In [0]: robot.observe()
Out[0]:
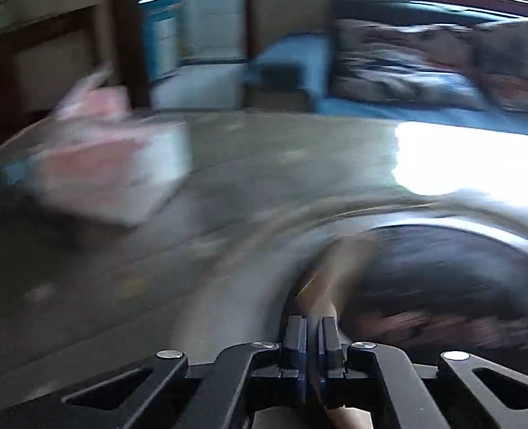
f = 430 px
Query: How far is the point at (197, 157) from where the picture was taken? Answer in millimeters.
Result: 449 mm
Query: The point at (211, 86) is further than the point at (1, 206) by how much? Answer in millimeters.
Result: 2564 mm
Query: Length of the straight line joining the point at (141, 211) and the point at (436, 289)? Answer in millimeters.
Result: 237 mm
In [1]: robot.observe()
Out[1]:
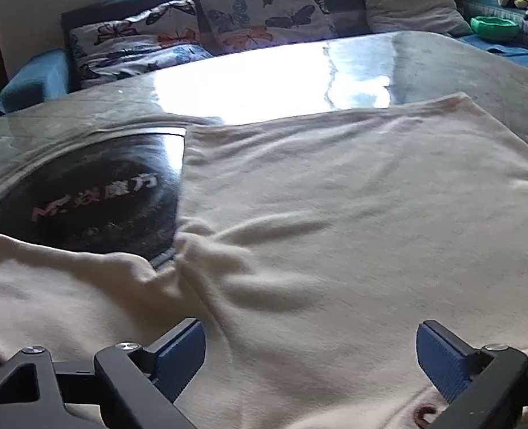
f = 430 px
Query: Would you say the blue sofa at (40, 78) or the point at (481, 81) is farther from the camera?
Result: the blue sofa at (40, 78)
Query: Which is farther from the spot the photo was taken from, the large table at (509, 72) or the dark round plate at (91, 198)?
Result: the large table
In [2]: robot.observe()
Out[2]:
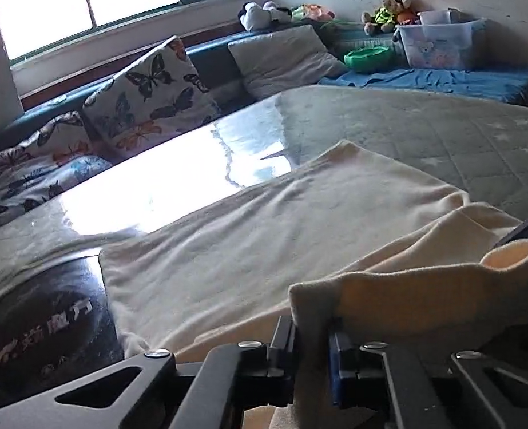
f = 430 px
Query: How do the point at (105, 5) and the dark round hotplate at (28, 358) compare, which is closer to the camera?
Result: the dark round hotplate at (28, 358)
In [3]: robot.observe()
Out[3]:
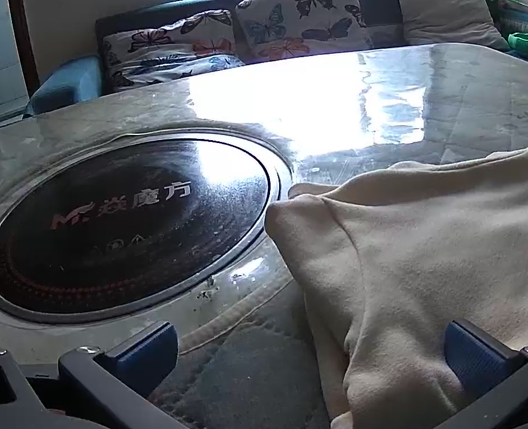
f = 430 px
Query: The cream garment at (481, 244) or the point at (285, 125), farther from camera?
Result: the point at (285, 125)
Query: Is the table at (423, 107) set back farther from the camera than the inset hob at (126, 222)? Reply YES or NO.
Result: YES
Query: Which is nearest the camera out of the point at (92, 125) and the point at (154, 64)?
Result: the point at (92, 125)
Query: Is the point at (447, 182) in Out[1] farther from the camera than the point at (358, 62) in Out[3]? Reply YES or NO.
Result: NO
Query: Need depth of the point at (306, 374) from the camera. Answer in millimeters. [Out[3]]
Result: 164 mm
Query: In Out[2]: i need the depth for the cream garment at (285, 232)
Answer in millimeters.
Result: 332 mm
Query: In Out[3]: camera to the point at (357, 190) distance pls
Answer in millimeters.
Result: 221 mm
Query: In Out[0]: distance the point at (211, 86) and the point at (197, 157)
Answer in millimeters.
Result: 2667 mm
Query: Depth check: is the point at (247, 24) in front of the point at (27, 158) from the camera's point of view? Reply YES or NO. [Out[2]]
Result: NO
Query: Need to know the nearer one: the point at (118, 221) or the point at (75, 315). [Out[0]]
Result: the point at (75, 315)
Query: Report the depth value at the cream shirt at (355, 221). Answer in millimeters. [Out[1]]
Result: 258 mm
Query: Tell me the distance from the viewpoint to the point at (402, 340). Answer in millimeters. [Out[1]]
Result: 180 mm
